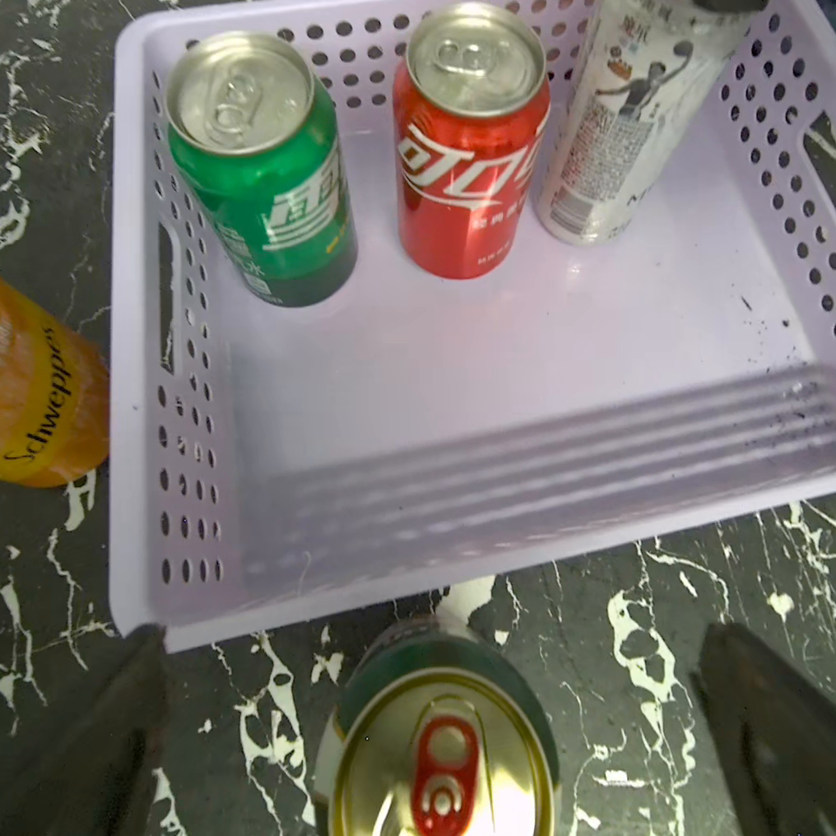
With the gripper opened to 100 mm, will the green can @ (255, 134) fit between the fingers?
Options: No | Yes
Yes

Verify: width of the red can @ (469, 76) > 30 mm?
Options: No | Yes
Yes

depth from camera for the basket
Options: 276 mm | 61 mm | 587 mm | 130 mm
276 mm

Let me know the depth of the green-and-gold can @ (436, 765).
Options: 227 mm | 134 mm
134 mm

